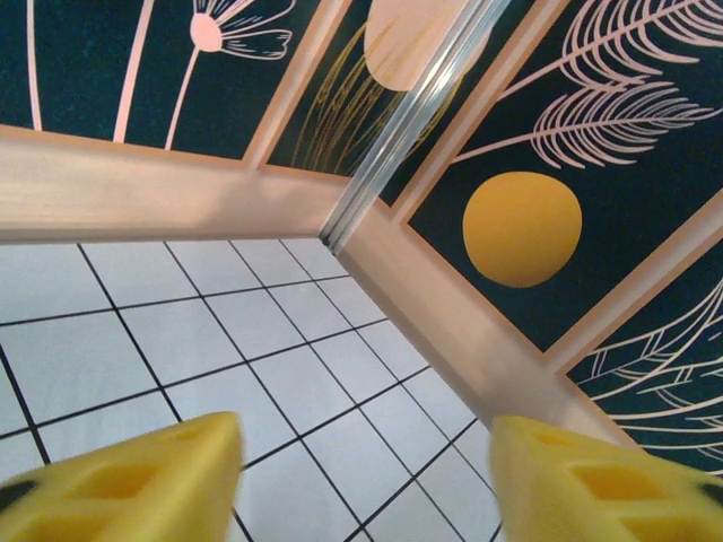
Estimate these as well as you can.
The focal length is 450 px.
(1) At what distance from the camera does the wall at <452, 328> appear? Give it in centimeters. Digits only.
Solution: 75.5
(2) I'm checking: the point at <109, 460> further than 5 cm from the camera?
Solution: yep
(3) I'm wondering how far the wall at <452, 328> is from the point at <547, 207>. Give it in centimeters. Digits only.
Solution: 24.6
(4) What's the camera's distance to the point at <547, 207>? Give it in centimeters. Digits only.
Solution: 65.3
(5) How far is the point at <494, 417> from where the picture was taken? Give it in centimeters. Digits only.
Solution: 71.0
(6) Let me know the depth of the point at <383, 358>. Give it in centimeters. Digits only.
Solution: 63.1
